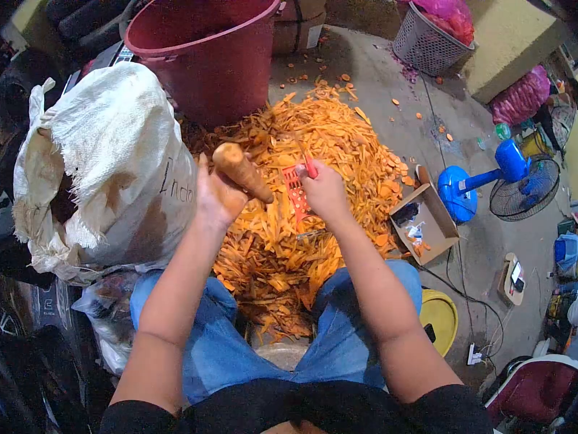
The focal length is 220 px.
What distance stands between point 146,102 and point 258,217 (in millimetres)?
407

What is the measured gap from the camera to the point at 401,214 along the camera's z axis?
815 millimetres

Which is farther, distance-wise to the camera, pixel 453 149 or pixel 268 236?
pixel 453 149

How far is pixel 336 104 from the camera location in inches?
33.61

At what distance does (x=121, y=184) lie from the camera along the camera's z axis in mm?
273

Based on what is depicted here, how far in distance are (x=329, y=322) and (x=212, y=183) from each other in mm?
358

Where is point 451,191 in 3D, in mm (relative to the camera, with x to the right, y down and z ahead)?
(781, -126, 859)

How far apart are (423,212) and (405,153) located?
0.307m

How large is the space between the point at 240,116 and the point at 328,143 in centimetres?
35.0

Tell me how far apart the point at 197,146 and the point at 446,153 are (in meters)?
1.242

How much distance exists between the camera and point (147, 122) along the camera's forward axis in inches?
11.02

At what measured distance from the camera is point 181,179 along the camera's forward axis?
1.630ft

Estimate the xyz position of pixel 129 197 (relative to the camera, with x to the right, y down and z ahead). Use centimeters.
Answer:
(-26.2, -3.3, 29.6)

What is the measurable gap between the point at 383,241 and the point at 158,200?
2.593 ft

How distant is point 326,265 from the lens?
674 mm

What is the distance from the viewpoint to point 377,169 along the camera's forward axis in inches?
31.77

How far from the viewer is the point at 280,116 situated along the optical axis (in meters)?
0.804

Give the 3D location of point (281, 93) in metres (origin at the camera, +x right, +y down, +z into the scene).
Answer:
(-0.031, -0.555, 0.892)

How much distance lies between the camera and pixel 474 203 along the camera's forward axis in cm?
86.5
